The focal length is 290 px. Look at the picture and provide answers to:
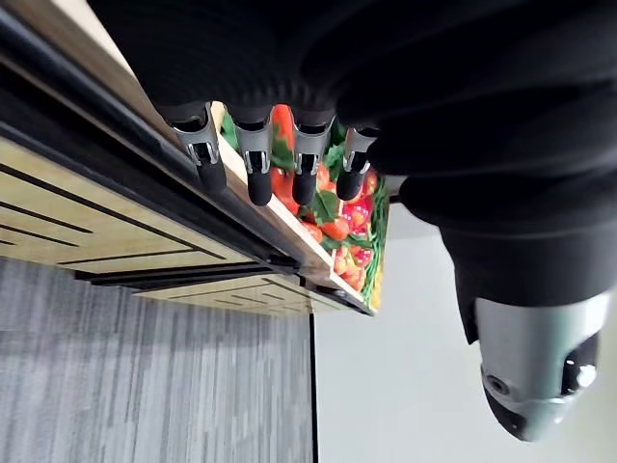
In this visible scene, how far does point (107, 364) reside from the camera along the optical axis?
2.788 feet

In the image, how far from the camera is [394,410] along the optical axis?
1.996 m

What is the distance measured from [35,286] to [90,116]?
79.5cm

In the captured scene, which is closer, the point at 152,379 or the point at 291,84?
the point at 291,84

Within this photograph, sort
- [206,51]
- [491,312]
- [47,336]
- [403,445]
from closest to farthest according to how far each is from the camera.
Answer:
[206,51] < [491,312] < [47,336] < [403,445]

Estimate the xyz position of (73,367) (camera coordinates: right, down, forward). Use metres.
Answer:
(-0.656, 0.341, 0.790)

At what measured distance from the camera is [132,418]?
886mm

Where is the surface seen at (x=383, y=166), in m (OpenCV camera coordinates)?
(0.019, -0.021, 0.083)

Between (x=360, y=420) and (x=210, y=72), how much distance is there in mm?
2368

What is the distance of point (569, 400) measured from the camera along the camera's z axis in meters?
0.184

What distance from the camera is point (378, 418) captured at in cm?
200.9

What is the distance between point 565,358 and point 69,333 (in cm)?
103.6

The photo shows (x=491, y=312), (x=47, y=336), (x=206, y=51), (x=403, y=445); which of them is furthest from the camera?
(x=403, y=445)

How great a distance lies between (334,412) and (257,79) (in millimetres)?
2390

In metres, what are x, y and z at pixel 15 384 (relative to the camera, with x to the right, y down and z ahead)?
(-0.706, 0.335, 0.676)

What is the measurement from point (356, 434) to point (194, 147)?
2353 mm

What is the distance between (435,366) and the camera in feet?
6.580

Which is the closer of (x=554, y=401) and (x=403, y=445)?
(x=554, y=401)

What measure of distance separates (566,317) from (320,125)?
0.136 metres

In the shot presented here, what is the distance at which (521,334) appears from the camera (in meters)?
0.154

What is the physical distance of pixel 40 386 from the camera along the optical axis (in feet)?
2.372

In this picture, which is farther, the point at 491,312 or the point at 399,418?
the point at 399,418

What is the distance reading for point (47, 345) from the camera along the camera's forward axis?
2.451 feet
